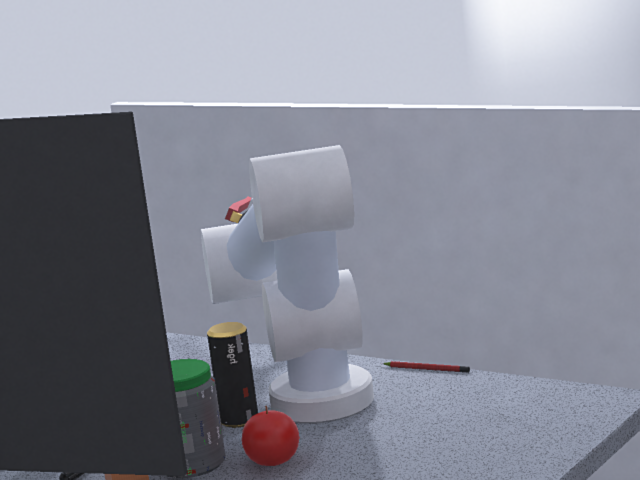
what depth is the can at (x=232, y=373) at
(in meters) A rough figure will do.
2.1 m
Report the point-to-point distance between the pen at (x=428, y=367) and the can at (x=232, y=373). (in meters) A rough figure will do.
0.3 m
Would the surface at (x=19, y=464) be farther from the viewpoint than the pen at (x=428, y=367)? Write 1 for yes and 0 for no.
0
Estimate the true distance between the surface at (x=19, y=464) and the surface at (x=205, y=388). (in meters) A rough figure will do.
0.3 m
